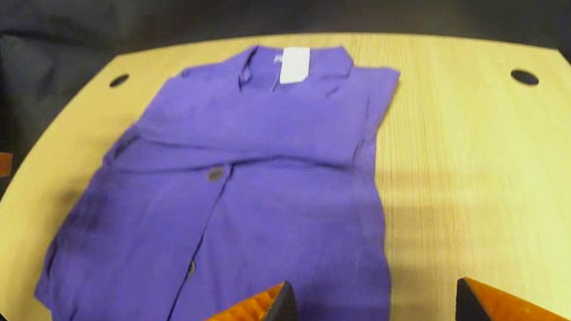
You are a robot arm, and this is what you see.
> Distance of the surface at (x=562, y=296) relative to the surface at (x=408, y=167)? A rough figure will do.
0.24 m
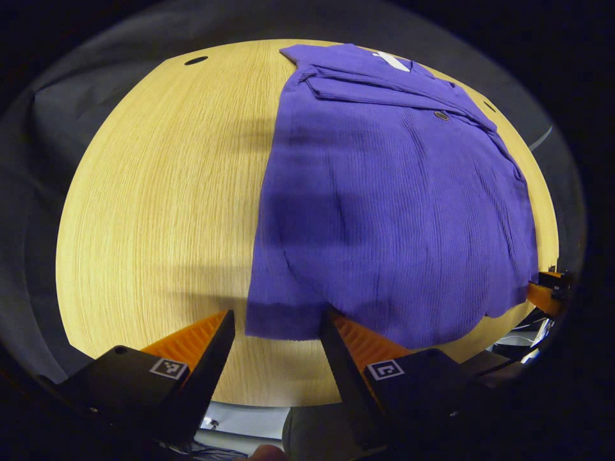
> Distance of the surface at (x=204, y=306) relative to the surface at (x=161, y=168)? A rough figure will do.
0.17 m
